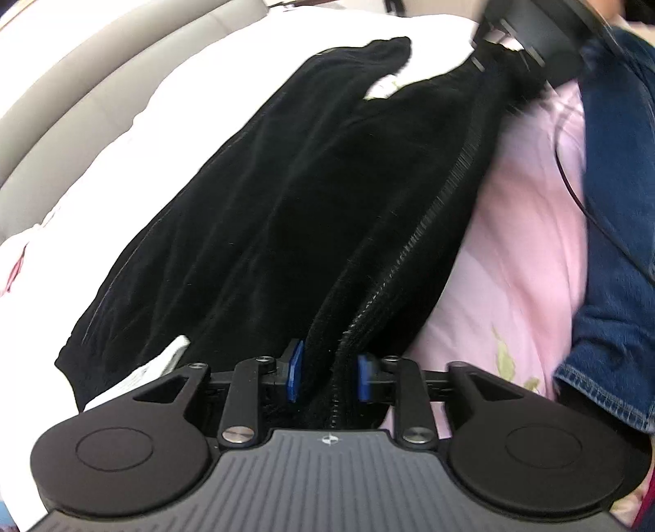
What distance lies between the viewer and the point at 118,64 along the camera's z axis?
82.7 centimetres

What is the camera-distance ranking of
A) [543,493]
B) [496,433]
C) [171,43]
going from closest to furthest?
[543,493]
[496,433]
[171,43]

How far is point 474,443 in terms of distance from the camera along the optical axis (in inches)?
2.15

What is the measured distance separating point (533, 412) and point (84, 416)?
0.115 metres

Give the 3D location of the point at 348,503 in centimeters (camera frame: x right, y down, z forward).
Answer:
(0.4, 4.0, 4.3)

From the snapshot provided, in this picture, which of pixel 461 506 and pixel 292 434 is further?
pixel 292 434

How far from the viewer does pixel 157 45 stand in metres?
0.881

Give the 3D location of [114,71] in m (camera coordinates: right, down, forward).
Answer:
(-0.885, -0.848, 0.820)

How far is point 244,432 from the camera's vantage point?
63 millimetres

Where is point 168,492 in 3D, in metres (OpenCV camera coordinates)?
(-0.029, 0.040, 0.040)

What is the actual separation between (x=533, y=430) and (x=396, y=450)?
0.034 m

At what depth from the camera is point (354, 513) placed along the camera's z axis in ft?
0.133

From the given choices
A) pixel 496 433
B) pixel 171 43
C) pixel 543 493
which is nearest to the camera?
pixel 543 493

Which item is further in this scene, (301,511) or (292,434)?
(292,434)

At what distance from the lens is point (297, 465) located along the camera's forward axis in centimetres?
5.3

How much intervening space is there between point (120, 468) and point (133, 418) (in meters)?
0.018

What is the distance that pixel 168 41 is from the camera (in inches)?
35.46

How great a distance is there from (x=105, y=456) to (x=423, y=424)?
0.074 metres

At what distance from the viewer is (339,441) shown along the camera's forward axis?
0.060 meters

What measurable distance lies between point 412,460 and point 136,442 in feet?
0.197

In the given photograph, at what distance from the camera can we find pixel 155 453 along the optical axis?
0.049 meters
